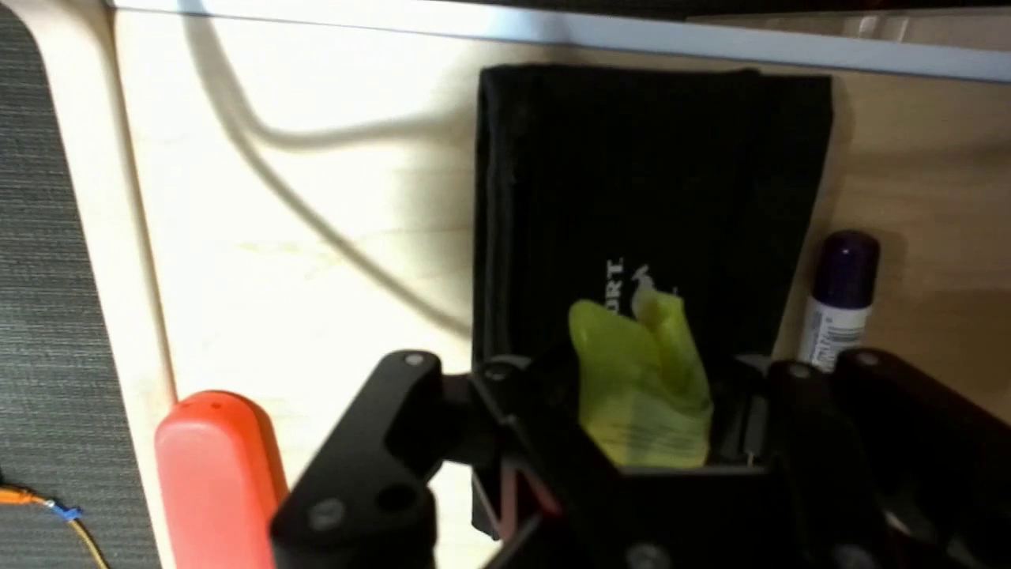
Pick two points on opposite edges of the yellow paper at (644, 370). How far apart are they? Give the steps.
Physical span: about 3.0 cm
Endpoints: (580, 377), (702, 364)
Span in the image = sqrt((702 - 580)^2 + (377 - 364)^2) = 123 px
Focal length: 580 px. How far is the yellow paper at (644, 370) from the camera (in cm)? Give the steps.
Distance = focal length * physical span / span in the image = 580 * 3.0 / 123 = 14.1 cm
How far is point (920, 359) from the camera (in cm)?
21.1
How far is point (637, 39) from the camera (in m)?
0.17
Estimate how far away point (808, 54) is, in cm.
17.2
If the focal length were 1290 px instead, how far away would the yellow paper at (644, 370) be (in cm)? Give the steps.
Distance = focal length * physical span / span in the image = 1290 * 3.0 / 123 = 31.5 cm
